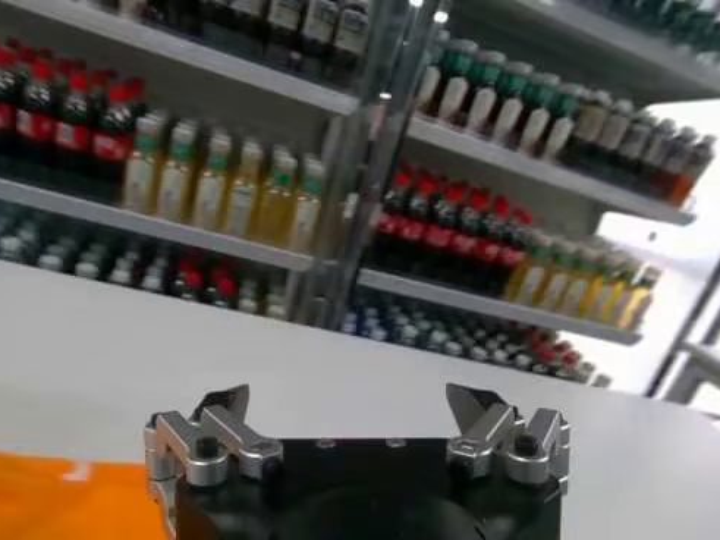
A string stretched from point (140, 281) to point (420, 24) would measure 0.793 meters.
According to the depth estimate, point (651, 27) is 1.228 meters from the camera.
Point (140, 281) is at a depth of 1.072 meters.
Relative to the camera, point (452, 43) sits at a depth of 1.099 meters.
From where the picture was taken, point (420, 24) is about 0.897 meters away.
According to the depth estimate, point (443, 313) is 1.510 meters from the camera.
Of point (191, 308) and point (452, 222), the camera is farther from point (452, 222).
